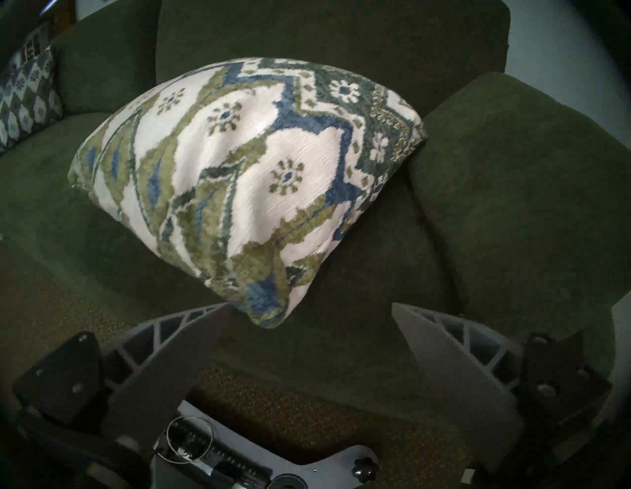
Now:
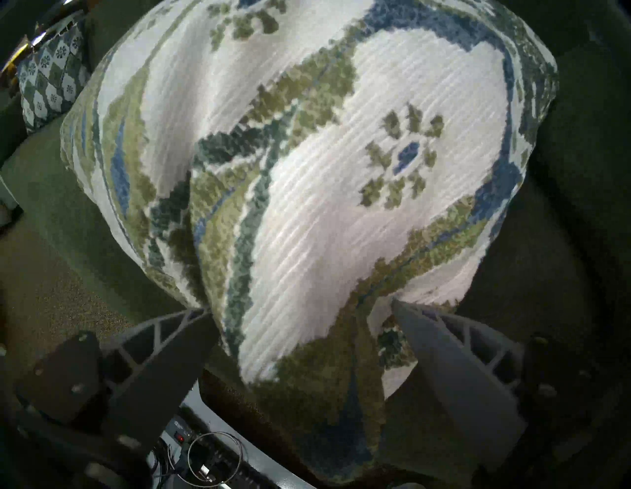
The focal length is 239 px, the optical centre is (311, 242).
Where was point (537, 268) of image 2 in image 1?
[402, 254]
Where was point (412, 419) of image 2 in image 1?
[321, 347]
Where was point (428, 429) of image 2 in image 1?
[331, 354]
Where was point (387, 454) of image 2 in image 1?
[310, 377]
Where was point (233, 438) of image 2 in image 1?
[204, 420]
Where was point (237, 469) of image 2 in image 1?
[209, 445]
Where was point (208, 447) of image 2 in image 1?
[183, 430]
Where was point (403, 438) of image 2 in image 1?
[317, 362]
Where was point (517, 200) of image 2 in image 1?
[395, 211]
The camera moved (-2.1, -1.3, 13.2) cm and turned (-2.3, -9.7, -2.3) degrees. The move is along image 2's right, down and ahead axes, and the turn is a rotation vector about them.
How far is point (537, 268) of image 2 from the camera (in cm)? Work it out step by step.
Match in image 1: (402, 254)
Lens distortion: too large to triangulate
Estimated depth ≈ 19.1 cm
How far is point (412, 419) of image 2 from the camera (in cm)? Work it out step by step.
Match in image 1: (321, 347)
Lens distortion: too large to triangulate
Estimated depth ≈ 16.6 cm
